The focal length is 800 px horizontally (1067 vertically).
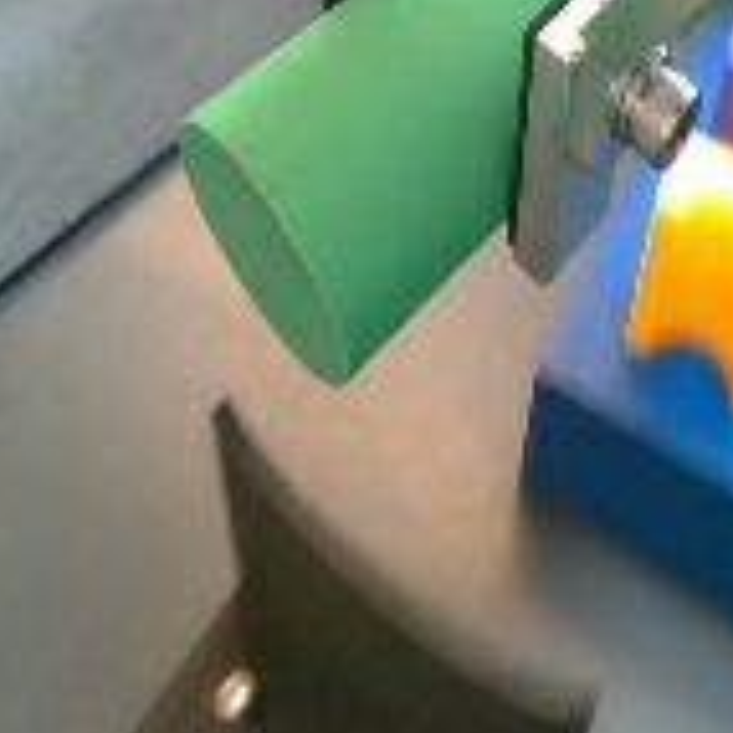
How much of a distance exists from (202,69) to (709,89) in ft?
0.863

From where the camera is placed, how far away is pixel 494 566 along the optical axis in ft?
0.972

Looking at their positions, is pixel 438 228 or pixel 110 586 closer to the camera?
pixel 438 228

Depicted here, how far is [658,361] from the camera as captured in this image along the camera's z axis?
0.280 meters

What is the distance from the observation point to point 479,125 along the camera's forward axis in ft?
0.397

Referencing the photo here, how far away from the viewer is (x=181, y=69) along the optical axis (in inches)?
16.79

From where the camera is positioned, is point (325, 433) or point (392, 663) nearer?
point (392, 663)

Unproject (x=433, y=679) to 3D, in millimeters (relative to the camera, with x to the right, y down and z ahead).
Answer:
(19, 65, 226)

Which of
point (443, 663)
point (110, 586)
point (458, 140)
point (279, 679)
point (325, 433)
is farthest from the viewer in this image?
point (325, 433)

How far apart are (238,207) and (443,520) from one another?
201 mm

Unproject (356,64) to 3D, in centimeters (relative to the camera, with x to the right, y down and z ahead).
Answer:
(-0.2, -3.4, 11.9)

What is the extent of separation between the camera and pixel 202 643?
0.899ft

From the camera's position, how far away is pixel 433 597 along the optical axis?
0.951 feet

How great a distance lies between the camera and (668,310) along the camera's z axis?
274 millimetres

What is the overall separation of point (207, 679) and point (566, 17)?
212 millimetres

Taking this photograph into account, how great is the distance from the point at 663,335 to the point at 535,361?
0.246ft

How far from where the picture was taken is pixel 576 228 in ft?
0.405

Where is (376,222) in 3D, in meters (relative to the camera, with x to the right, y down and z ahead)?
(0.002, -0.016, 0.114)

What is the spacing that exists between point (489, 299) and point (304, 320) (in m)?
0.257

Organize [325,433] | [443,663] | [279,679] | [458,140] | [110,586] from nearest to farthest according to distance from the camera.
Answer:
[458,140] < [443,663] < [279,679] < [110,586] < [325,433]

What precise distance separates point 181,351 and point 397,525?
0.114 m

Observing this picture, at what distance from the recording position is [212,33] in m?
0.440

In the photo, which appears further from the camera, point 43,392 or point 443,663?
point 43,392
